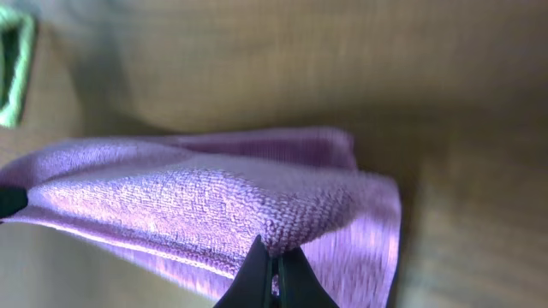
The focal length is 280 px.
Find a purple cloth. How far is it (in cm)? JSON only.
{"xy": [172, 198], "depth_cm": 16.3}
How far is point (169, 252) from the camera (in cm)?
17.4
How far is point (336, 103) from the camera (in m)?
0.153
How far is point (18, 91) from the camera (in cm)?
37.6
